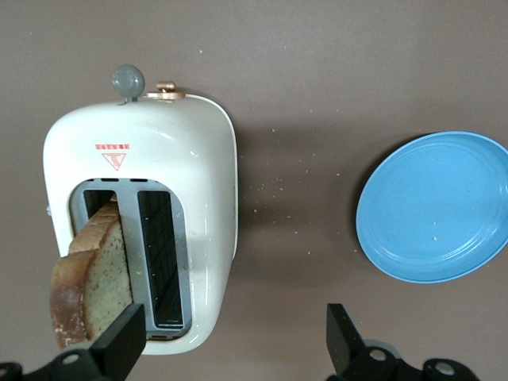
how far to the toast slice at (90,282) from gripper tips in each direction
Answer in a sentence.
=> To touch the toast slice at (90,282), the robot must shift its gripper 9.6 centimetres to the left, 0.3 centimetres up and 3.1 centimetres forward.
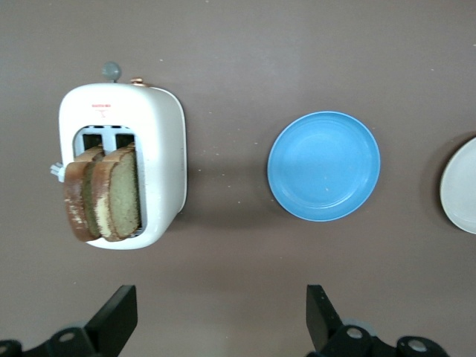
how far to the blue plate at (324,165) from gripper tips in each direction
Answer in a sentence.
=> To touch the blue plate, the robot must shift its gripper 16.3 centimetres to the right, 6.0 centimetres up and 36.9 centimetres forward.
